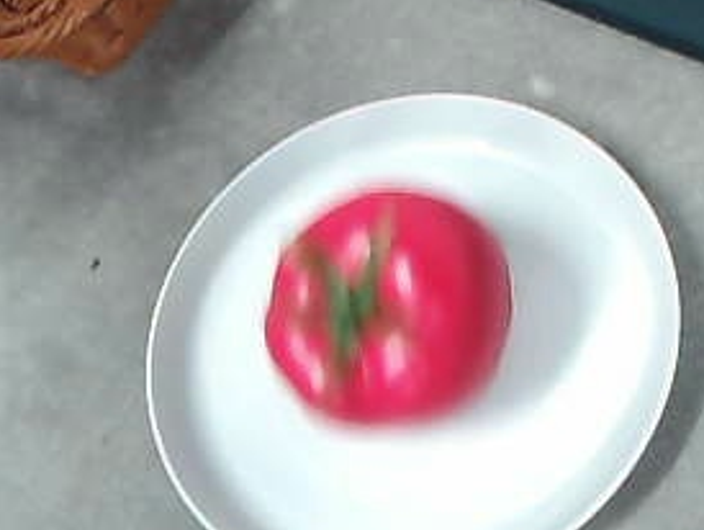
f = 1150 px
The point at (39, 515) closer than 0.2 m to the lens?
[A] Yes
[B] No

B

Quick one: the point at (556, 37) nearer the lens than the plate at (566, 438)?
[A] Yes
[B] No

B

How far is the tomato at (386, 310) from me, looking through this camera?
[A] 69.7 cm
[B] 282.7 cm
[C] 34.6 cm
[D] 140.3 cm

C

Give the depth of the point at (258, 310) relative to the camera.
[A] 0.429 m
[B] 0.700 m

A

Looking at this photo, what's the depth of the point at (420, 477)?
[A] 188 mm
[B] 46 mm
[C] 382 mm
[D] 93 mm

C

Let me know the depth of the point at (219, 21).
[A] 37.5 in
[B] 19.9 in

B

